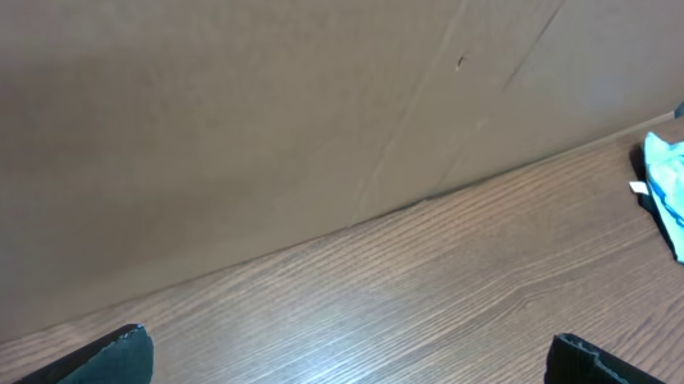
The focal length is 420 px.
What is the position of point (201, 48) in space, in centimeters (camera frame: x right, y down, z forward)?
(-6.9, -7.1, 20.8)

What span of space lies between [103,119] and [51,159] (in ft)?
0.121

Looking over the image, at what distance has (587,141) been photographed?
0.706m

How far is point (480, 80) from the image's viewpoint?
36.7cm

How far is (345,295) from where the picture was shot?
0.462 meters

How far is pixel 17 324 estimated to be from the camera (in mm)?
349

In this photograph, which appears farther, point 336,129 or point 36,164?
point 336,129

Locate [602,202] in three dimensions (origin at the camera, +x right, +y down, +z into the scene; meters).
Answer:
(0.402, 0.017, 0.628)

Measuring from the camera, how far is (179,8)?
0.187 m

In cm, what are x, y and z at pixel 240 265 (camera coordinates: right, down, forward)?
(-11.2, 8.1, 45.9)

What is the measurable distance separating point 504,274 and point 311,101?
365 mm

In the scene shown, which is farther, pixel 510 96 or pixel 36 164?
pixel 510 96

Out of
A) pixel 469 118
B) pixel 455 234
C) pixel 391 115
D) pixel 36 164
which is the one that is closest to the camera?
pixel 36 164

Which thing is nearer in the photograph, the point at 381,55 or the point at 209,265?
the point at 381,55

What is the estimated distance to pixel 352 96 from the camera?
298mm

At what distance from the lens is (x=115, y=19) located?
0.585ft

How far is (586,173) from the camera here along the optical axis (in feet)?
2.169

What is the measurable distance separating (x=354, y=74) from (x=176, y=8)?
0.124 m

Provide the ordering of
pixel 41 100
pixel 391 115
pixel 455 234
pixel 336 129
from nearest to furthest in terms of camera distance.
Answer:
pixel 41 100
pixel 336 129
pixel 391 115
pixel 455 234

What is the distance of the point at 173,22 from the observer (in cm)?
19.1

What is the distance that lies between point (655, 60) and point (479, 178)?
0.276 m

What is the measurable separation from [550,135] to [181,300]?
52.3 centimetres

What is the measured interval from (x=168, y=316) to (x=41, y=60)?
0.300 m
